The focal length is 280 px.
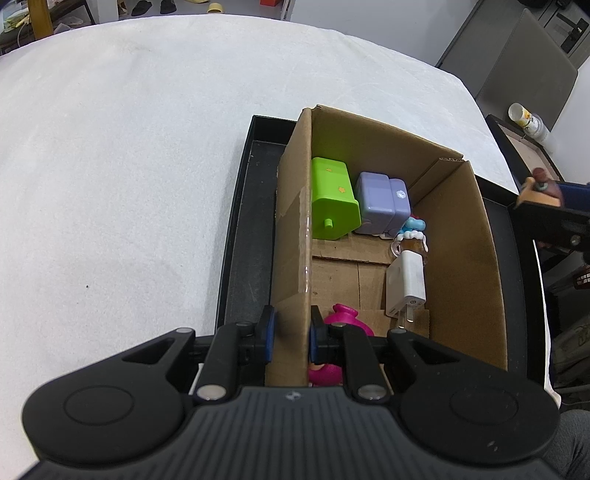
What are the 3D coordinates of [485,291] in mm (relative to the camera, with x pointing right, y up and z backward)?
(146, -34, -170)

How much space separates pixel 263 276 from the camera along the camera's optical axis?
0.740 ft

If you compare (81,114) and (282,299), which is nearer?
(282,299)

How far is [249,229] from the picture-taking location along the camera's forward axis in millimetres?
239

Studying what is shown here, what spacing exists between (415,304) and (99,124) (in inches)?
15.59

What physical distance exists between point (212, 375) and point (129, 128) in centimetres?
31.3

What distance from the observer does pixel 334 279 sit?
0.23 m

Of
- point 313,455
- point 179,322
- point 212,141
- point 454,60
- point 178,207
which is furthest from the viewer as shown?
point 454,60

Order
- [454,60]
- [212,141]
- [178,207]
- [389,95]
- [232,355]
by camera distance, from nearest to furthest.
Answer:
[232,355]
[178,207]
[212,141]
[389,95]
[454,60]

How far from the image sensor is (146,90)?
291 millimetres

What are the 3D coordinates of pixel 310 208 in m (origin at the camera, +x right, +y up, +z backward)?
(0.009, 0.020, -0.141)

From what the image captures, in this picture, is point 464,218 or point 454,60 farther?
point 454,60

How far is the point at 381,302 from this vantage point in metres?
0.23

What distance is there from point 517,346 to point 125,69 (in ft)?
2.33

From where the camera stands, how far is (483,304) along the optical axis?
0.17m

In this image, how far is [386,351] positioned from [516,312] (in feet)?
1.12

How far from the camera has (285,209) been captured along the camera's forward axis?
0.584ft

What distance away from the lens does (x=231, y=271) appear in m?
0.22

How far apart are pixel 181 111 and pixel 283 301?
0.27 m

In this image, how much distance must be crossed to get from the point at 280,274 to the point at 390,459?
0.13 meters

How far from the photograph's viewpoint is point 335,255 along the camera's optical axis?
238 mm

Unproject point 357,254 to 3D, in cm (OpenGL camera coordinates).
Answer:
(5.7, -0.7, -24.4)

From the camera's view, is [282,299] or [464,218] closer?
[282,299]
